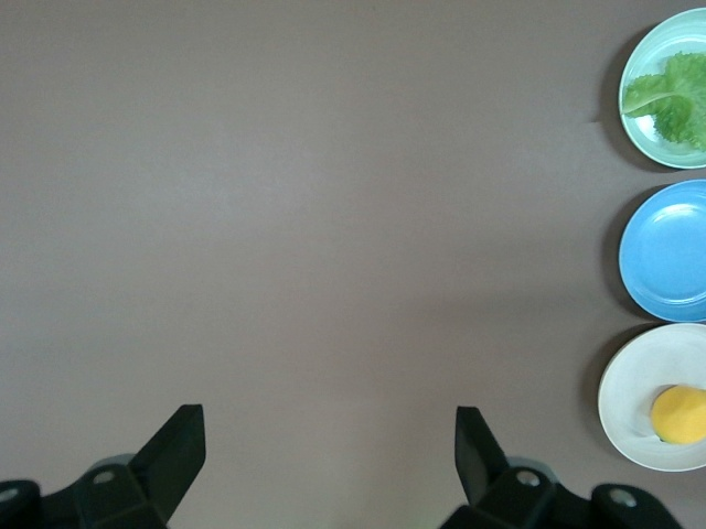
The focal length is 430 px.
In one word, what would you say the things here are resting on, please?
Table
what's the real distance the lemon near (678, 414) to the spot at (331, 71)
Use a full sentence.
The Euclidean distance from the lemon near (678, 414) to the spot at (331, 71) measures 67.5 cm.
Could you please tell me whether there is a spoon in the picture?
No, there isn't.
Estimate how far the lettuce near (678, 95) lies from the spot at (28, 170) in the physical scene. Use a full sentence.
The distance of the spot at (28, 170) from the lettuce near (678, 95) is about 91.3 cm.
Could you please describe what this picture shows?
Two black gripper fingers reach in from the bottom over a plain greyish surface, with a pale green dish of leafy greens, an empty blue dish and a white dish holding a yellow lemon-like item along the right edge.
